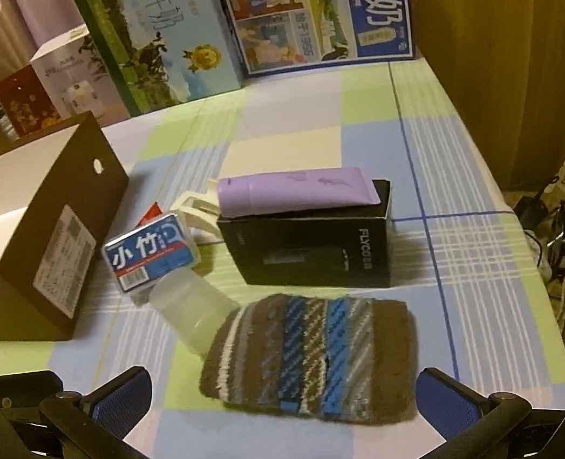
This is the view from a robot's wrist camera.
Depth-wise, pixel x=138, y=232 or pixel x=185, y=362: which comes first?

Pixel x=185, y=362

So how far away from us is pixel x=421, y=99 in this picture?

510 mm

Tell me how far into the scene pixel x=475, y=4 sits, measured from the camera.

602 mm

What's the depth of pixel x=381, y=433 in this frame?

239 mm

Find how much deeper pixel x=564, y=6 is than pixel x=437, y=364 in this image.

300 mm

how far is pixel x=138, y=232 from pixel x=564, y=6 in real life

854 mm

